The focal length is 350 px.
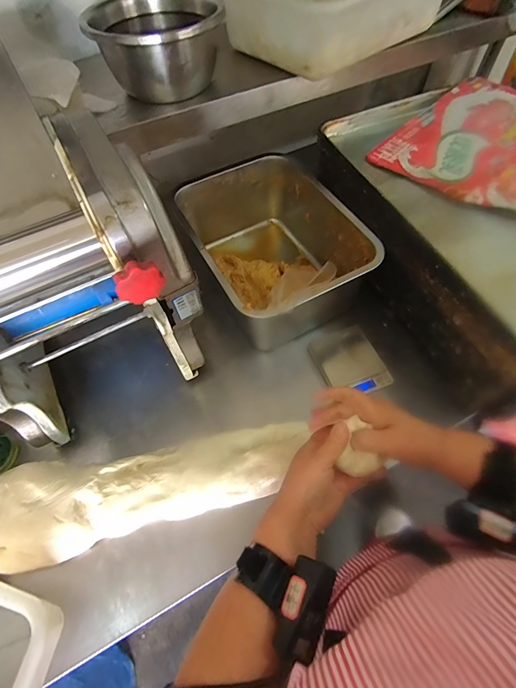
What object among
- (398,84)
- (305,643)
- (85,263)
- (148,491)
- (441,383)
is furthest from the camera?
(398,84)

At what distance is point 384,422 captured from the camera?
1.213 ft

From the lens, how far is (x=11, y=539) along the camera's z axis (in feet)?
1.46

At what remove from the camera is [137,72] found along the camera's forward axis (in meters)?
0.49

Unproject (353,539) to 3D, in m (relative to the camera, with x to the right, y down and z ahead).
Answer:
(0.323, 0.662, 1.167)

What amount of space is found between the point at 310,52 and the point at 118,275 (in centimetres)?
44.0

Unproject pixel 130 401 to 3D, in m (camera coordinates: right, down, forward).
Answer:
(-0.220, 0.098, 0.595)

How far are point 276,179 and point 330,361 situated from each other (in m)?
0.41

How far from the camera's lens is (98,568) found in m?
0.47

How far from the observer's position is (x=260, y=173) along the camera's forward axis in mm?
702

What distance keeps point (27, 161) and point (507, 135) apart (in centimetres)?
78.2

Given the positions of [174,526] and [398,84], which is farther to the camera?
[398,84]

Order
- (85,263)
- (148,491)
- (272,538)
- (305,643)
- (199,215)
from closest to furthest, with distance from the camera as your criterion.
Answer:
(305,643) → (272,538) → (85,263) → (148,491) → (199,215)

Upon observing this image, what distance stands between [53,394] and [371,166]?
2.226ft

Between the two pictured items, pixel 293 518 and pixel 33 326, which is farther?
pixel 33 326

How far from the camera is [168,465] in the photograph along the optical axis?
501mm

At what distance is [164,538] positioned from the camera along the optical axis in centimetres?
49.6

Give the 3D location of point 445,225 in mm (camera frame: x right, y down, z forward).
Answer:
(309, -195, 568)

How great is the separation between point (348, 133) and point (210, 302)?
44.8cm

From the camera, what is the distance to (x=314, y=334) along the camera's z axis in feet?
2.12

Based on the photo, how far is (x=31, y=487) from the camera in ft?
1.50

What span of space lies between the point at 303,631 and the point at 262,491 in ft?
0.70

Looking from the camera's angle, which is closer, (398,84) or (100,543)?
(100,543)
